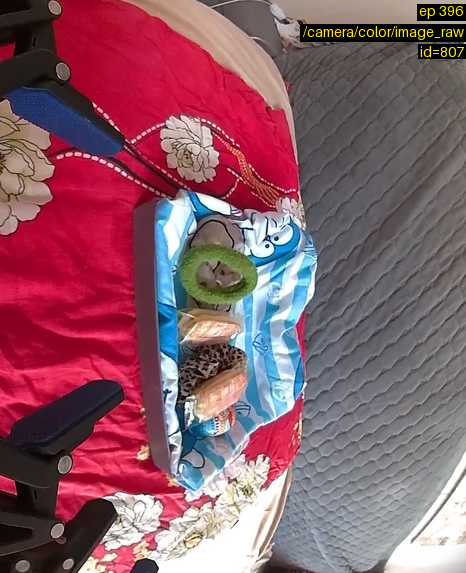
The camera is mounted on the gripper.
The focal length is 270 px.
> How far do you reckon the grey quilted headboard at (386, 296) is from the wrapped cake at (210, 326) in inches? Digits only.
18.4
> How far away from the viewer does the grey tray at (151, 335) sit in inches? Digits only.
9.5
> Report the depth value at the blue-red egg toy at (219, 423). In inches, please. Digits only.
11.4
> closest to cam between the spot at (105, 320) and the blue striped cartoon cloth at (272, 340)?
spot at (105, 320)
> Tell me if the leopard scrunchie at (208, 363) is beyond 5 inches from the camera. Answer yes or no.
yes
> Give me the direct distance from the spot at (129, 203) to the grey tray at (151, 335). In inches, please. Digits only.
5.2
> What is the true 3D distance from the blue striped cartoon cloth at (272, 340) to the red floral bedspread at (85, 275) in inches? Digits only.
10.8
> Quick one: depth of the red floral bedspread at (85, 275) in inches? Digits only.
8.4
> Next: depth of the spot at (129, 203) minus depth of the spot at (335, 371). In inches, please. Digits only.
-15.1
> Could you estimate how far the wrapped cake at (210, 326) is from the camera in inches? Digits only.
11.1
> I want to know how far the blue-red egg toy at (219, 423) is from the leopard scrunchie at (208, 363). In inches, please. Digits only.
3.1
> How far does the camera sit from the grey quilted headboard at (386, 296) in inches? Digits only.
21.8
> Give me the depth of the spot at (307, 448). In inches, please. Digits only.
26.8
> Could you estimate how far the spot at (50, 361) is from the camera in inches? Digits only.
7.1
